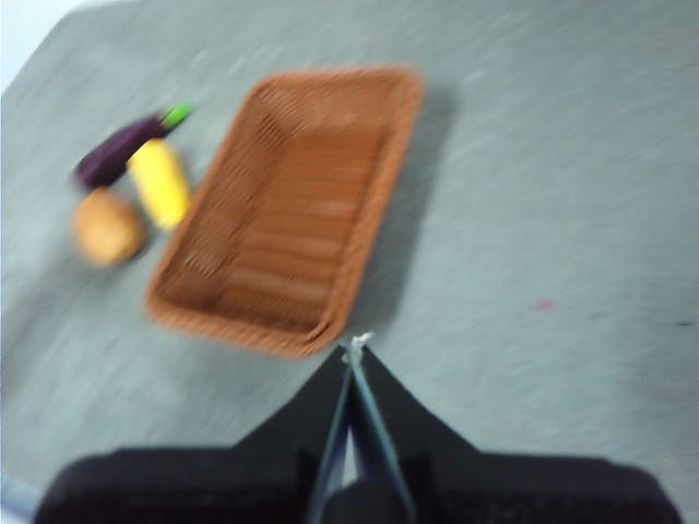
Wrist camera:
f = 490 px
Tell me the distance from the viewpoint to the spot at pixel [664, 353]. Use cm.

33.2 cm

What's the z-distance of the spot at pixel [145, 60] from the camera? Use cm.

73.9 cm

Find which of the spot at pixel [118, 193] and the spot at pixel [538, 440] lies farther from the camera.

The spot at pixel [118, 193]

